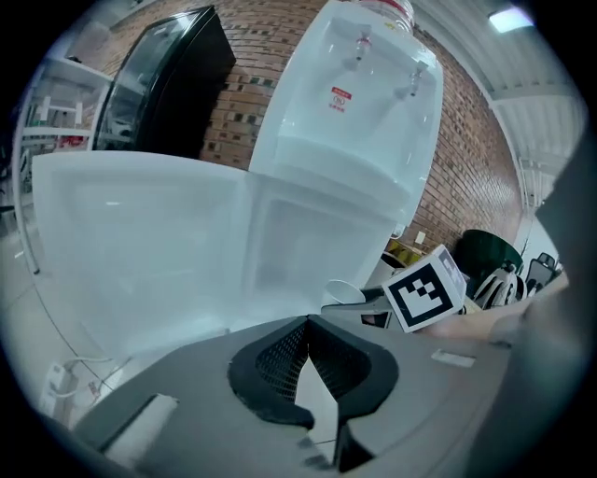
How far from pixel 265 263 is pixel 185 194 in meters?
0.184

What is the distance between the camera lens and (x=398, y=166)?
0.198 m

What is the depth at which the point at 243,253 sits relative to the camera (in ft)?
0.750

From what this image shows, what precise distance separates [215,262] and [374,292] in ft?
0.926

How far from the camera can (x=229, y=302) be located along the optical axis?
25.9cm

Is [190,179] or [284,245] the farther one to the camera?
[284,245]

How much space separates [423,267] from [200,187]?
0.896 ft

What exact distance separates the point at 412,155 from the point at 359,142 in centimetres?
10.3

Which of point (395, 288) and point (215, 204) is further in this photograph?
point (215, 204)

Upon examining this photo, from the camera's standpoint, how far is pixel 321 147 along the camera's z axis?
0.148 meters

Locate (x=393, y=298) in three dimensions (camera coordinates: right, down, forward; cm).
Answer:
(11.0, 6.9, 14.3)

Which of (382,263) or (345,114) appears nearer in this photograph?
(345,114)

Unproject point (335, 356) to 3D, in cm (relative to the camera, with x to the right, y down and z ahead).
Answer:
(2.0, 6.6, 6.6)

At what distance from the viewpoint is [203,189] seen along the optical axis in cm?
14.9

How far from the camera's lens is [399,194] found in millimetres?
176

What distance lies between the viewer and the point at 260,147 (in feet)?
0.513

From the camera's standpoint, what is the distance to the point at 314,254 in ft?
0.903

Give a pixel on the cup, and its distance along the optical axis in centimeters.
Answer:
(343, 293), 25.4 centimeters
